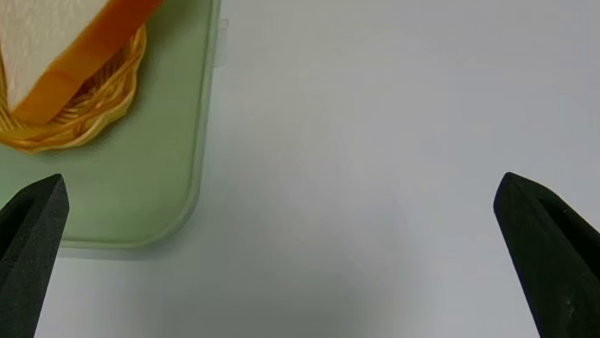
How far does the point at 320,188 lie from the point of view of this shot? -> around 283 millimetres
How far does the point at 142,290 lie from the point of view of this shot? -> around 272 millimetres
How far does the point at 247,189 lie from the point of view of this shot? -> around 286 millimetres
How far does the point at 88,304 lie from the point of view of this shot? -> around 272 millimetres
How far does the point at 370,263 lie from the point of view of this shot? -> around 266 millimetres
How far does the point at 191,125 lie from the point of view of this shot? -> around 301 millimetres
